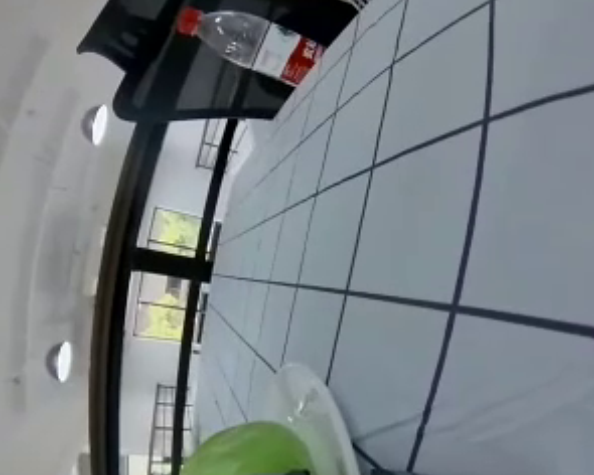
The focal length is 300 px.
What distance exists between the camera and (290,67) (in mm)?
387

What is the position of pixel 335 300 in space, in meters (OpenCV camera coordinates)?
(0.021, 0.035, 0.164)

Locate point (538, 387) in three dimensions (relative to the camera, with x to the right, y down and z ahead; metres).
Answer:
(0.060, 0.034, 0.055)

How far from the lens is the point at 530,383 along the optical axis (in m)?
0.057

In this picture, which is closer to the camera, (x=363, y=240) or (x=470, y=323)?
(x=470, y=323)

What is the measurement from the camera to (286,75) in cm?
39.7

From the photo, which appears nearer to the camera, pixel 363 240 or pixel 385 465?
pixel 385 465

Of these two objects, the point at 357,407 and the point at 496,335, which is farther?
the point at 357,407

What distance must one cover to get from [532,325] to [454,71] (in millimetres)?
114

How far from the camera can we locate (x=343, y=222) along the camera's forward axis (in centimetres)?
18.1

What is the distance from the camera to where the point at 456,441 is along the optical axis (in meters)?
0.070

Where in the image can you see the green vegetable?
[246,471]

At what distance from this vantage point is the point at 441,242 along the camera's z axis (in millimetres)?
104

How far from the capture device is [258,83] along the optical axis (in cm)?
68.4

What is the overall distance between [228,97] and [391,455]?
28.39 inches

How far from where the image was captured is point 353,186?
18.0cm

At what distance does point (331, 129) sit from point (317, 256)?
4.15 inches

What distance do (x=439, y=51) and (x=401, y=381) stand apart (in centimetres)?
15.4
